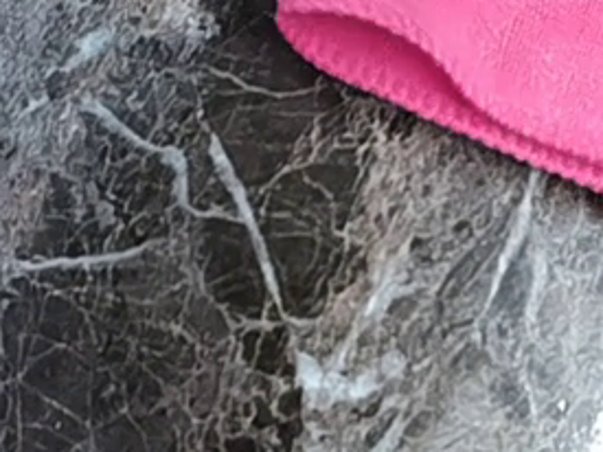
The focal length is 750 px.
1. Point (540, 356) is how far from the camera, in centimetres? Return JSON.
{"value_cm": 17.0}
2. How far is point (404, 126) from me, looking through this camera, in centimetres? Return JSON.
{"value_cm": 17.8}
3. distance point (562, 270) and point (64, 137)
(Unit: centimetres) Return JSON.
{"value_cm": 12.5}
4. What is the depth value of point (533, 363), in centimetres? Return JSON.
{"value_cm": 17.0}
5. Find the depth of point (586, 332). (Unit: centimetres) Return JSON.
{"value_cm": 17.1}
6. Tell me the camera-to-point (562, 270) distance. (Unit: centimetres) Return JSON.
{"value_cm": 17.3}
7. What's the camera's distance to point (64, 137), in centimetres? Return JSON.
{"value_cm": 17.9}
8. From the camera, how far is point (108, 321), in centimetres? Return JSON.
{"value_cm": 17.4}
